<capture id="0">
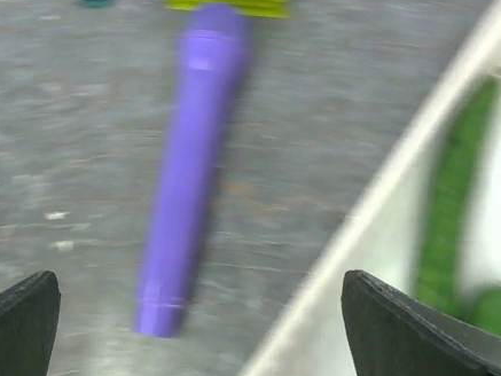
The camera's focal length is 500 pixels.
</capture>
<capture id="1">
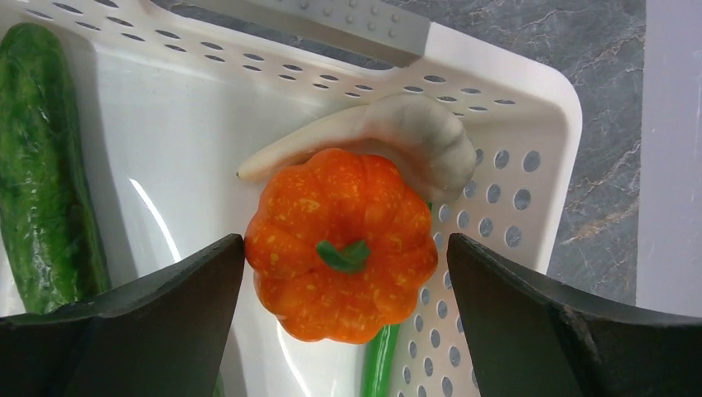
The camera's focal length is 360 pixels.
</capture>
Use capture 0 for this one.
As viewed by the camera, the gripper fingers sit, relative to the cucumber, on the left.
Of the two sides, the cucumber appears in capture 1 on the left.
